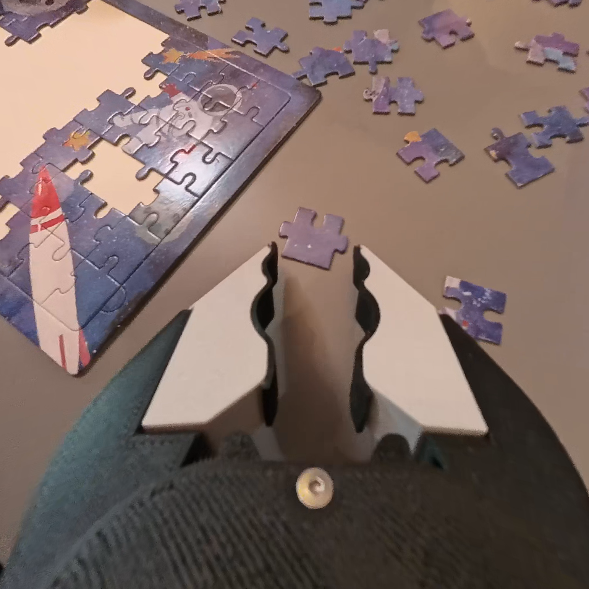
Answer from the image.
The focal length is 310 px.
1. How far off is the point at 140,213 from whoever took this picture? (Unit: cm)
18.2 cm
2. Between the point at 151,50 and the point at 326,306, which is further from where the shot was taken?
the point at 151,50
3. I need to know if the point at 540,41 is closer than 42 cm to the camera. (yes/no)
yes
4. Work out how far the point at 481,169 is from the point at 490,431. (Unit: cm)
16.8 cm
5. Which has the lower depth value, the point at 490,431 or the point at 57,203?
the point at 490,431
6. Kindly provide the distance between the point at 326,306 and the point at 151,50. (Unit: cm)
22.6 cm
